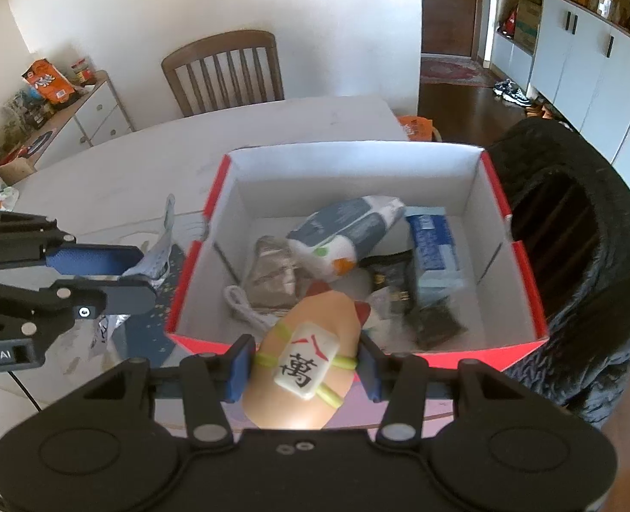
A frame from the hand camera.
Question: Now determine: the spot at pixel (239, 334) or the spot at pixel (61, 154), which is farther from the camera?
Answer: the spot at pixel (61, 154)

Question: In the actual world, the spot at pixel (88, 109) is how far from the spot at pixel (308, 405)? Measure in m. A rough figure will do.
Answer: 1.28 m

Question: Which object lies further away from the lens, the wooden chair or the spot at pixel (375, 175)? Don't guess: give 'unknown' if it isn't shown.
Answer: the wooden chair

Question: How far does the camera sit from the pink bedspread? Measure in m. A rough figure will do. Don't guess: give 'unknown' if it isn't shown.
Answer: unknown

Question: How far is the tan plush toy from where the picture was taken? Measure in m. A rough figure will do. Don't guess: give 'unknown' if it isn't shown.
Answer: 0.11 m

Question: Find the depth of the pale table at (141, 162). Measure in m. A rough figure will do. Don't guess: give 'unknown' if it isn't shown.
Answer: 0.52 m

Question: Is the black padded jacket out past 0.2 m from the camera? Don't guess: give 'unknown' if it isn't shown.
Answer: yep

